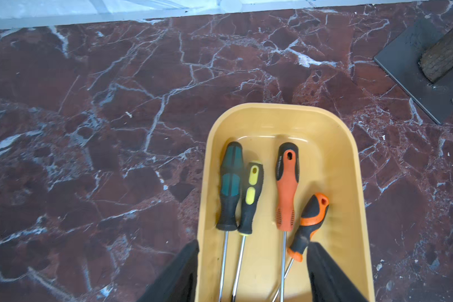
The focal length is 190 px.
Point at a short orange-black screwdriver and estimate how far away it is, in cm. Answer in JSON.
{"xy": [310, 226], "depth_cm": 22.4}
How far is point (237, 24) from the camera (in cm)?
32.0
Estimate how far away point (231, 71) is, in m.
0.297
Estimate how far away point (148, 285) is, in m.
0.218
